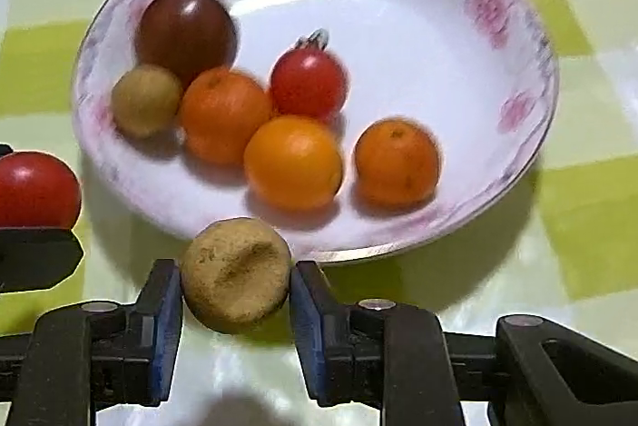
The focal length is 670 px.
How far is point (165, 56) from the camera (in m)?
0.259
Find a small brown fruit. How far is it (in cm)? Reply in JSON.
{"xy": [234, 266], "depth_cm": 14.0}
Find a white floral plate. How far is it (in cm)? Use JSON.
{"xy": [441, 41], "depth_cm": 28.0}
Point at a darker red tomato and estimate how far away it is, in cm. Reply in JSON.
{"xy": [27, 188], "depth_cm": 17.2}
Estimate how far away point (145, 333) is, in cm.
10.4
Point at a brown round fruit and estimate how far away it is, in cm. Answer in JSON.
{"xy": [183, 33], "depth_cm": 25.6}
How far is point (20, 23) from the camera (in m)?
0.328
